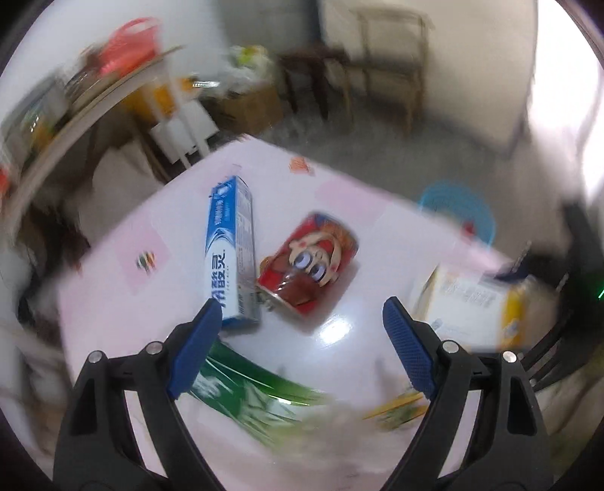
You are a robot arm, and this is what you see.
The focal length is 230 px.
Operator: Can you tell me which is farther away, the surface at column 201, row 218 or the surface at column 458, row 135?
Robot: The surface at column 458, row 135.
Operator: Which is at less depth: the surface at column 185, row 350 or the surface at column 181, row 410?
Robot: The surface at column 185, row 350.
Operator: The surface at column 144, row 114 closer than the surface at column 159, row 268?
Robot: No.
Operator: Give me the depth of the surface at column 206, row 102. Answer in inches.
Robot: 52 inches.
